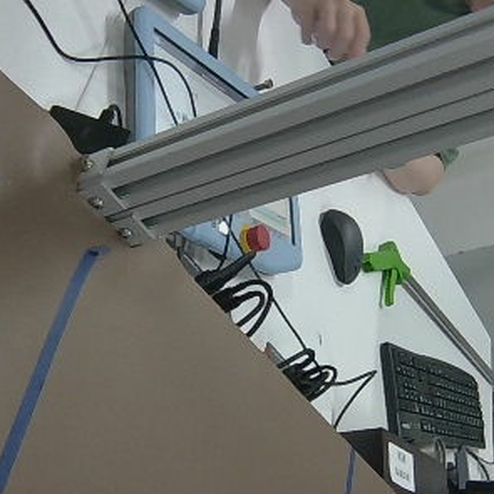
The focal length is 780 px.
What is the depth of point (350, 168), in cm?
46.4
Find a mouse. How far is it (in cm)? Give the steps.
Pixel: (342, 235)
Edges: (334, 209), (354, 278)
Size in pixels = √((354 - 334)² + (278 - 209)²) = 72 px
Actual size ≈ 10.4 cm
Depth = focal length × actual size / size in pixels = 780 × 10.4 / 72 = 112.7 cm
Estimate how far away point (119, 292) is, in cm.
54.2
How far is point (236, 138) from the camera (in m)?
0.46
